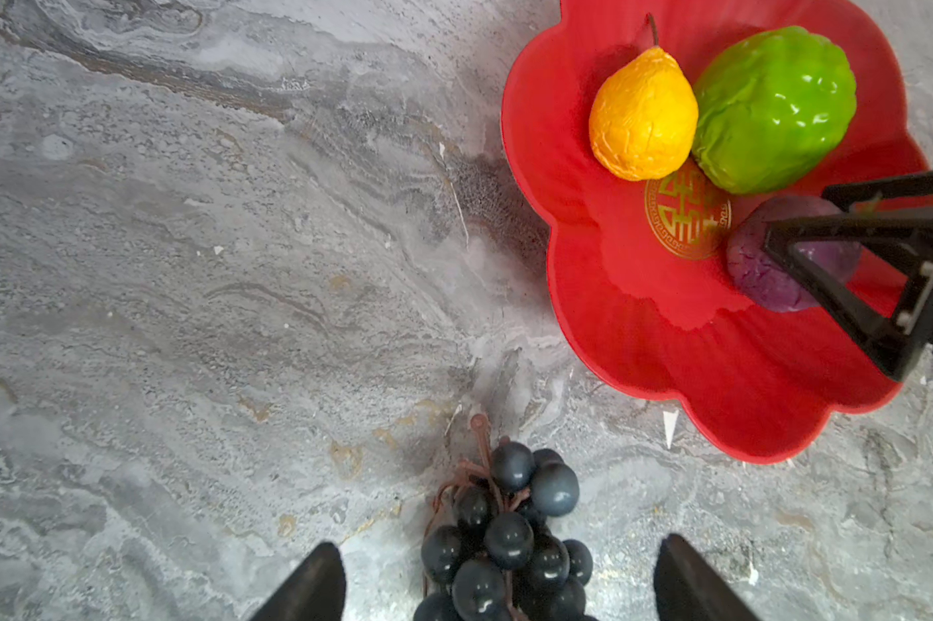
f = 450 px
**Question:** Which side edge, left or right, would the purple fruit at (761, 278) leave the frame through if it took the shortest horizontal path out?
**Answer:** right

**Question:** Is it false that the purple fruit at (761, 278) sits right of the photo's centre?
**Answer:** no

